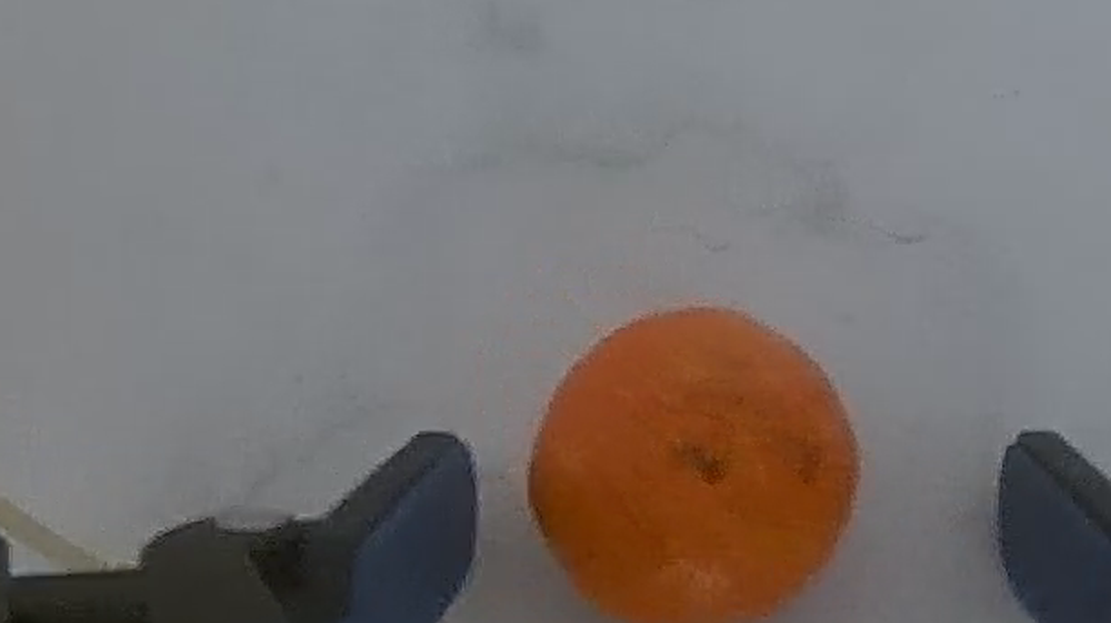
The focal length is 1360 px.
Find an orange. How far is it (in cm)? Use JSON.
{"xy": [698, 450], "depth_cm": 14.1}
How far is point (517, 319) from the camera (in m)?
0.18
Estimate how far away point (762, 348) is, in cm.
14.8
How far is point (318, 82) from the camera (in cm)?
20.6
